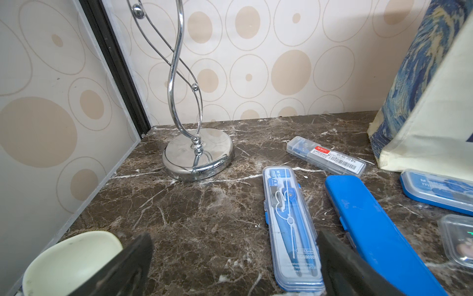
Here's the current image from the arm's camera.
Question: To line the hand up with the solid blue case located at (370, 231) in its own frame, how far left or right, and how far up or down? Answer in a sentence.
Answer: The gripper should go 15.3cm to the right and 7.4cm down.

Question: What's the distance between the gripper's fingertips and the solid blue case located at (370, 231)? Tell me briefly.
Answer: Looks like 18.1cm.

